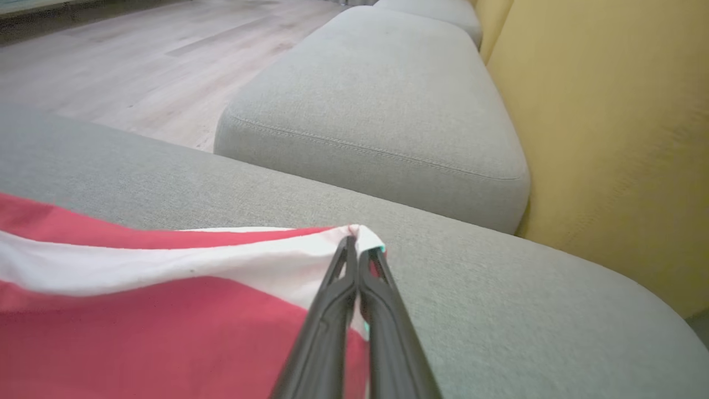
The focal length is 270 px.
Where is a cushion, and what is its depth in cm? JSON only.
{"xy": [370, 115], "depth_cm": 46.0}
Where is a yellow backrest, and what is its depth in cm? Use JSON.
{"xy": [599, 61], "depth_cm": 40.3}
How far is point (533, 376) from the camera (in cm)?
18.4
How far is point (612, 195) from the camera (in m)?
0.346
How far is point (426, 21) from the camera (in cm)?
103.3
